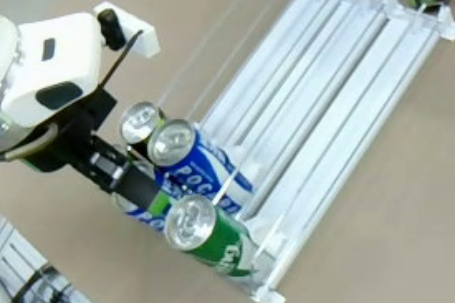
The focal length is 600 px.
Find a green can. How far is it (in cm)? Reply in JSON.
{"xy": [201, 230], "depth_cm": 51.2}
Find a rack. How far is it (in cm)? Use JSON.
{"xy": [303, 106], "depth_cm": 69.1}
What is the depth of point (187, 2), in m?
0.846
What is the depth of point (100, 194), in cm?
76.6
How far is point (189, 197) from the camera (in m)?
0.527
